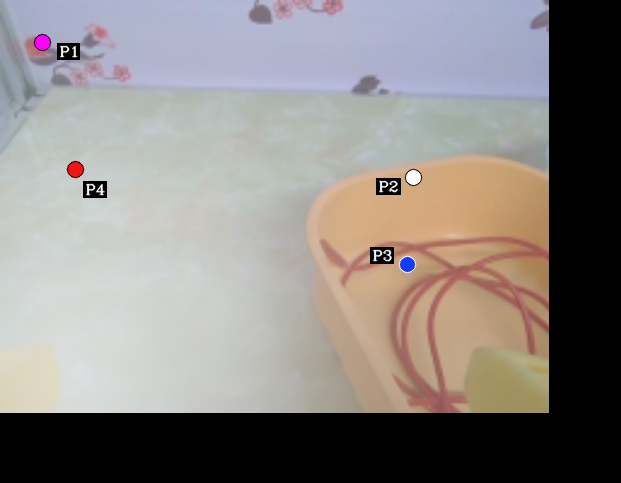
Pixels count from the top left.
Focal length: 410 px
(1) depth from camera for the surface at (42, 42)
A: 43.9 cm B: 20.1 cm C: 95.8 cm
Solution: A
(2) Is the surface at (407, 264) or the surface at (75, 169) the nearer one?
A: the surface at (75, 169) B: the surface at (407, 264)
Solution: B
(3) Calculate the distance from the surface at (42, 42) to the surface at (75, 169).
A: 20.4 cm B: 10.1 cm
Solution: A
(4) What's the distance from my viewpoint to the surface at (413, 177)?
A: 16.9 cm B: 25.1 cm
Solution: B
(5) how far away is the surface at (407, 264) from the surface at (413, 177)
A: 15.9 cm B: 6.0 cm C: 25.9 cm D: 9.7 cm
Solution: B
